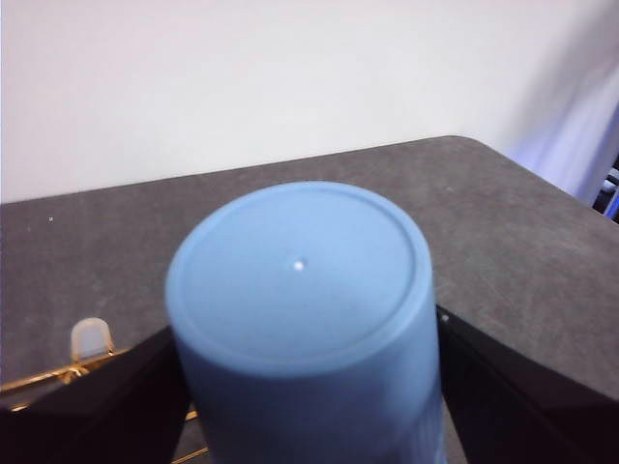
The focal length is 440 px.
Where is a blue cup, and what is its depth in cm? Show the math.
Position in the image: (300, 292)
Edges: (174, 334), (435, 319)
Size in pixels = √((435 - 174)² + (334 - 319)²) = 261 px
Real size ≈ 5.3 cm
Distance from the camera = focal length · real size / size in pixels = 440 · 5.3 / 261 = 8.9 cm
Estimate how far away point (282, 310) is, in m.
0.086
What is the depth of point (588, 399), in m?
0.079
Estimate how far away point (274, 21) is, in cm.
59.3
